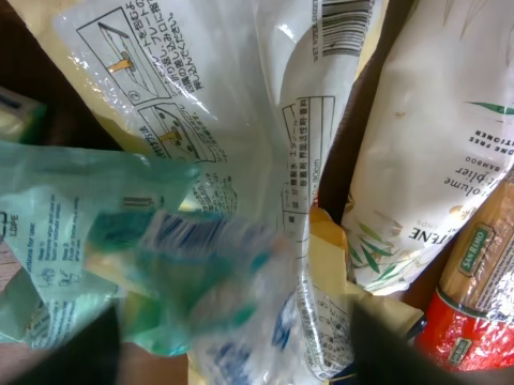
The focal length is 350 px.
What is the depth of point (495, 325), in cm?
20.7
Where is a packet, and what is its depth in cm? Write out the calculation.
Location: (474, 63)
Edge pixels: (375, 100), (511, 166)
Size in the image = √((511 − 375)² + (166 − 100)²) = 151 px
Real size ≈ 6.3 cm
Distance = focal length × real size / size in the image = 350 × 6.3 / 151 = 14.6 cm
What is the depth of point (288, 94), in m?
0.10
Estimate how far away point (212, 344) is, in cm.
8.2
